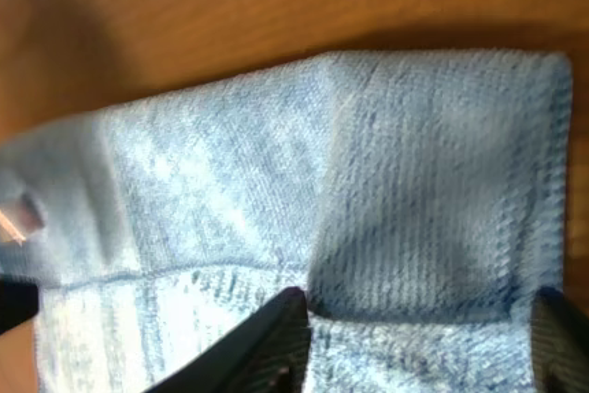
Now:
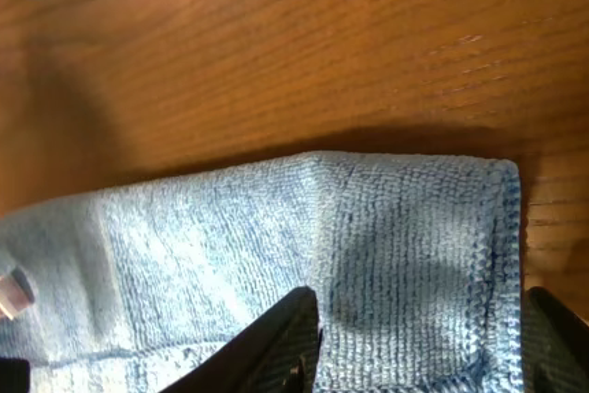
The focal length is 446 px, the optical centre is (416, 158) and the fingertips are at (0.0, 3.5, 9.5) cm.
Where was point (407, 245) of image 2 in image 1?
[437, 150]
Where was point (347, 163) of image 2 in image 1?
[370, 59]
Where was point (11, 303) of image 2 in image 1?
[23, 226]
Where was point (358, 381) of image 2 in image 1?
[377, 298]
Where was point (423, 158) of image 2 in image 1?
[459, 52]
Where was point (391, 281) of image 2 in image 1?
[416, 192]
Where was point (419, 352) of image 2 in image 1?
[445, 271]
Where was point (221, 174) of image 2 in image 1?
[229, 82]
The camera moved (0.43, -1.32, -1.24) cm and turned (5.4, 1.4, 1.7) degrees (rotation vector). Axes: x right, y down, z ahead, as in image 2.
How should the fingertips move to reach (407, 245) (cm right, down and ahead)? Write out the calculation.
Match in image 1: (437, 150)
Lens distortion: small
With the camera's turn undone = (437, 150) rotated by (-5.4, -1.4, -1.7) degrees = (427, 192)
Disparity in y = 192 − 245 = -53 px
Pixels from centre = 192 − 158 = 34 px
Depth = (focal length × move down − pixels from centre × move ahead) / disparity = (446 × (-1.32) − 34 × (-1.24)) / (-53) = (-588.72 − (-42.16)) / (-53) = -546.56 / (-53) = 10.3 cm
Right of the camera = (x − centre x) × depth / focal length = (407 − 416) × 10.3 / 446 = -0.2 cm
Down from the camera = (y − centre y) × depth / focal length = (245 − 158) × 10.3 / 446 = 2.0 cm
From the fingertips = (right, down, depth) − fingertips = (-0.2, 2.0, 10.3) − (0.0, 3.5, 9.5) = (-0.2, -1.5, 0.8) cm
Between the fingers? maybe
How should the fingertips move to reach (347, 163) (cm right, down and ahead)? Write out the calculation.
Match in image 1: (370, 59)
Lens distortion: small
With the camera's turn undone = (370, 59) rotated by (-5.4, -1.4, -1.7) degrees = (358, 104)
Disparity in y = 104 − 163 = -59 px
Pixels from centre = 104 − 158 = -54 px
Depth = (focal length × move down − pixels from centre × move ahead) / disparity = (446 × (-1.32) − (-54) × (-1.24)) / (-59) = (-588.72 − 66.96) / (-59) = -655.68 / (-59) = 11.1 cm
Right of the camera = (x − centre x) × depth / focal length = (347 − 416) × 11.1 / 446 = -1.7 cm
Down from the camera = (y − centre y) × depth / focal length = (163 − 158) × 11.1 / 446 = 0.1 cm
From the fingertips = (right, down, depth) − fingertips = (-1.7, 0.1, 11.1) − (0.0, 3.5, 9.5) = (-1.7, -3.4, 1.6) cm
Between the fingers? no
